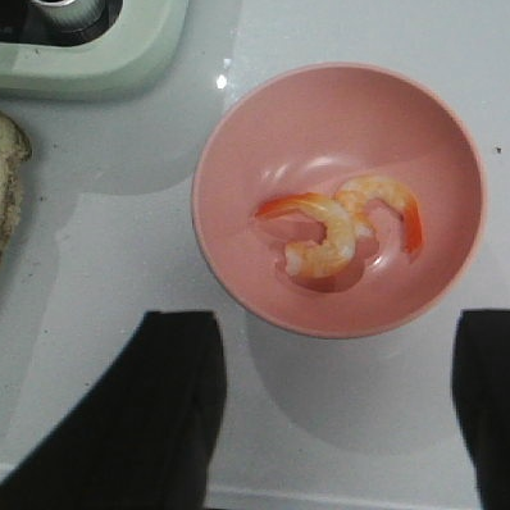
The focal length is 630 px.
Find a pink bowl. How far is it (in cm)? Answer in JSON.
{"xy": [326, 124], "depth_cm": 34.1}
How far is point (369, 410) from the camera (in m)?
0.310
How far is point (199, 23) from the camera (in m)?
0.399
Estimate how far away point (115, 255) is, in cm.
34.5
